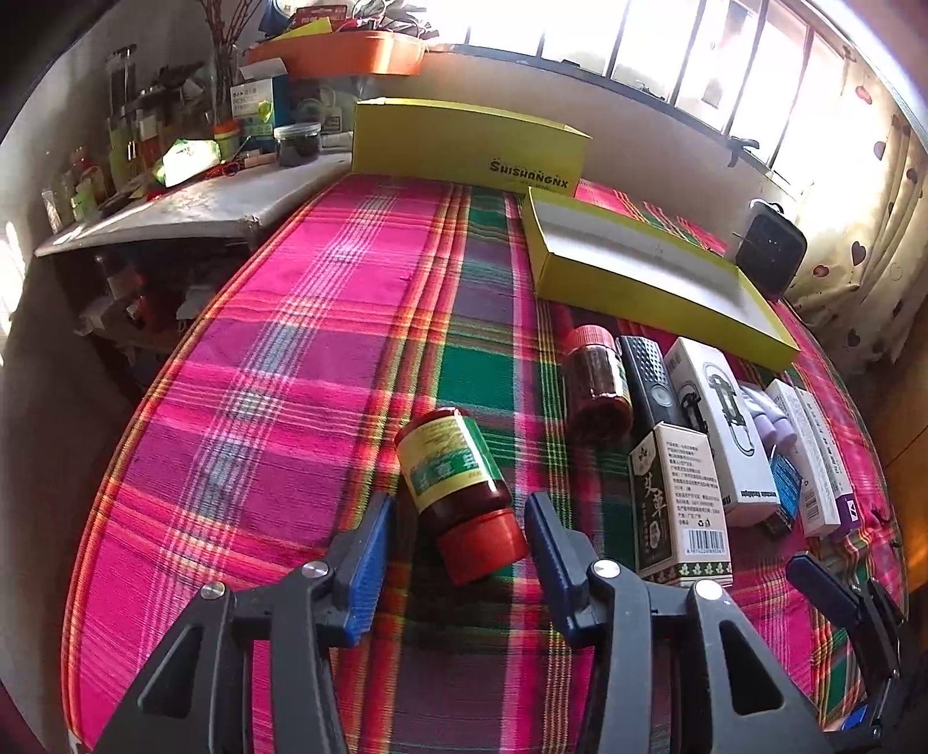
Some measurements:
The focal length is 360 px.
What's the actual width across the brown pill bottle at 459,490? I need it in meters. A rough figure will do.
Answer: around 0.03 m
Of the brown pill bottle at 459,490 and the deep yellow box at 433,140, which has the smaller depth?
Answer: the brown pill bottle
